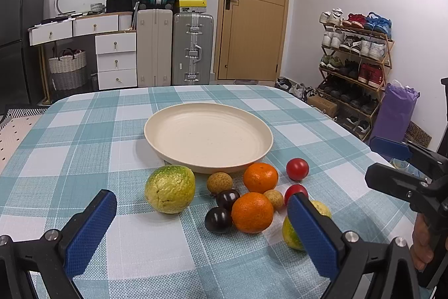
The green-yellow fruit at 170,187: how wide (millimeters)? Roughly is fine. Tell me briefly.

Just about 48 millimeters.

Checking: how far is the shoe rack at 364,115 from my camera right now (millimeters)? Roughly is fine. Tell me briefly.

Depth: 1238 millimeters.

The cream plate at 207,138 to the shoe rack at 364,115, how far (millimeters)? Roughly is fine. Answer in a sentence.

It's about 1584 millimeters.

